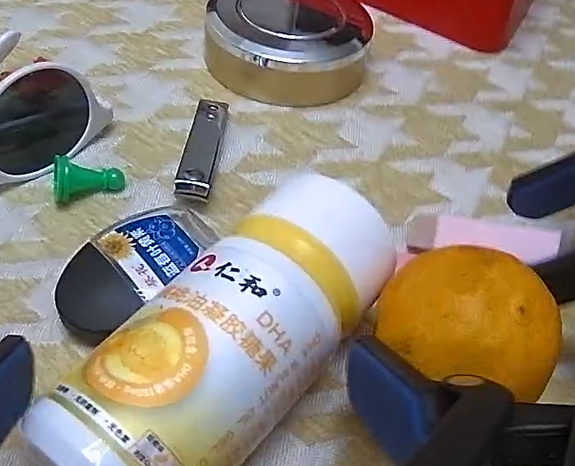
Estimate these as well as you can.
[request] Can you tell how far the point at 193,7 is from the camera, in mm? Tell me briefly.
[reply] Close to 314 mm.
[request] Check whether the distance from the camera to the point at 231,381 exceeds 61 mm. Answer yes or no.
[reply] Yes
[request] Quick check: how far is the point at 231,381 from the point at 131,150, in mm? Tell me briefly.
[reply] It's about 129 mm.
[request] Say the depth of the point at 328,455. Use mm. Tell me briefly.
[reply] The camera is 174 mm from the point at 328,455.
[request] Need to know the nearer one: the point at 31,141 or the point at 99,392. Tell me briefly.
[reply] The point at 99,392.
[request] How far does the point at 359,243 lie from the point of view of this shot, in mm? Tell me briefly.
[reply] Approximately 171 mm.
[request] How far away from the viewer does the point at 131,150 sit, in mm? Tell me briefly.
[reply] Estimated at 241 mm.
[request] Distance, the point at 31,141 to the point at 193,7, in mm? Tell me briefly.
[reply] It comes to 135 mm.
